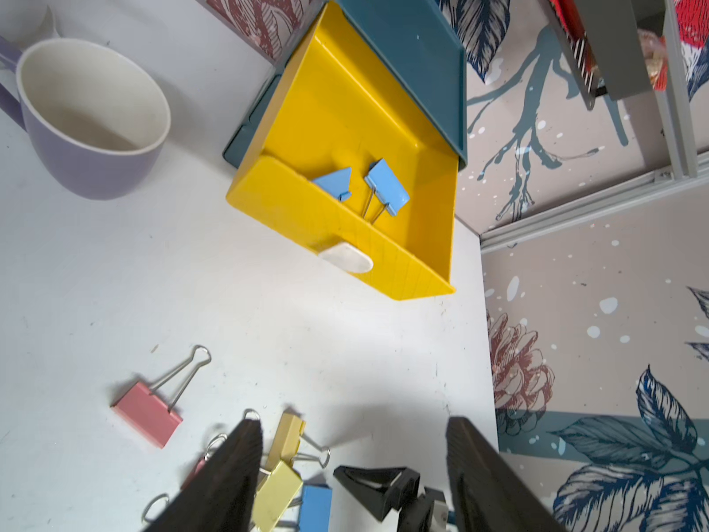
The sideways correction needed to align the end effector with the pink clip located at [140, 407] is 18.0 centimetres left.
In the left-right direction, the purple mug is displaced from the claw by 22.4 centimetres left.
The horizontal offset in the image from the tool tip to the blue clip located at [332, 181] is 2.0 centimetres left.
The range from the camera to the blue clip located at [332, 181] is 25.1 centimetres.
